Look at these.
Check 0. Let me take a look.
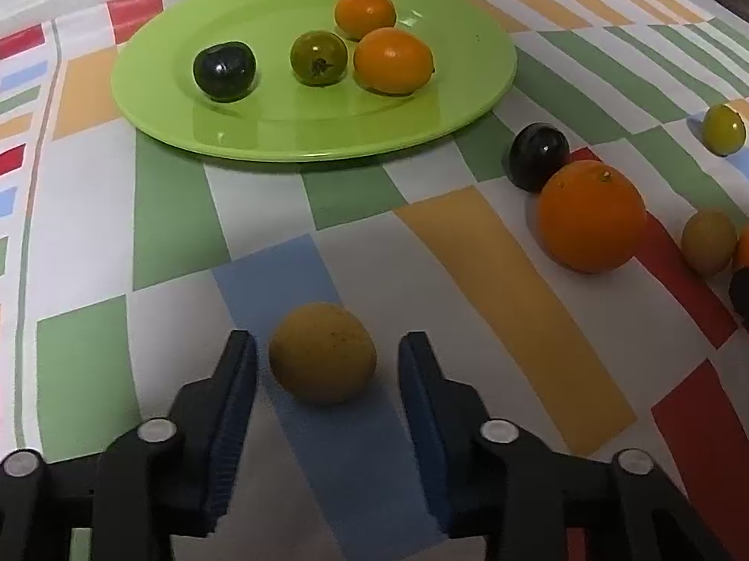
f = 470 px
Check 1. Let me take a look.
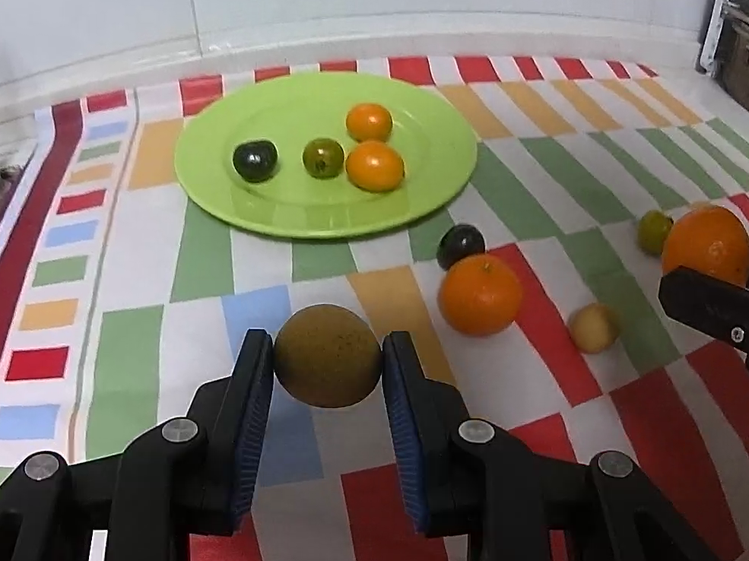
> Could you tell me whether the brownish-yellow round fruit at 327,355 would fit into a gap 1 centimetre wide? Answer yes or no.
No.
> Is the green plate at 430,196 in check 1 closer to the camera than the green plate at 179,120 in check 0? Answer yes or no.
No.
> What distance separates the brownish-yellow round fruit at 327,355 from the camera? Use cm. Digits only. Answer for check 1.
11
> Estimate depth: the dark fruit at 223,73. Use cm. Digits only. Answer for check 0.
20
